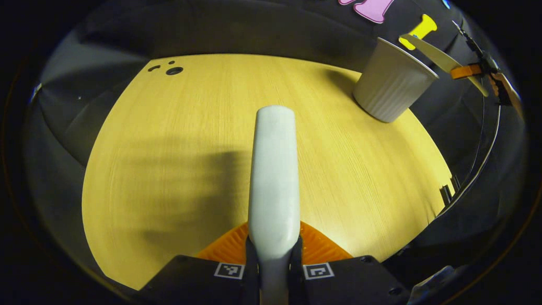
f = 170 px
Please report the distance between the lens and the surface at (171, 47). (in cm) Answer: Approximately 35.9 cm.
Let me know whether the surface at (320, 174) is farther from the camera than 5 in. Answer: Yep.
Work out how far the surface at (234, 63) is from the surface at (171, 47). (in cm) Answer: roughly 23.4 cm
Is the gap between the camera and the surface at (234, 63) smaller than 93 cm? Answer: Yep.
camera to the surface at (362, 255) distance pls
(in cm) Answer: 19.2 cm or so.
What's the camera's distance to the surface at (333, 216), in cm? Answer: Its depth is about 22.8 cm.
